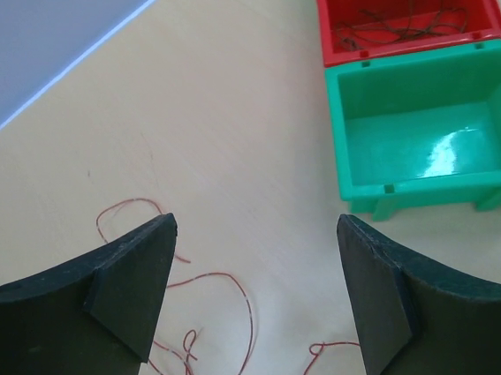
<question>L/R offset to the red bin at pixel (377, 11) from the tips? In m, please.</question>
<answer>0.126 m right.</answer>
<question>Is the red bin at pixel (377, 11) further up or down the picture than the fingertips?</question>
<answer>Up.</answer>
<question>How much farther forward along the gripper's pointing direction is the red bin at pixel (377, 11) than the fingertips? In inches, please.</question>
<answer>11.9 in.</answer>
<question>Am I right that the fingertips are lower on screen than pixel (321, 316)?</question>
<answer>No.</answer>
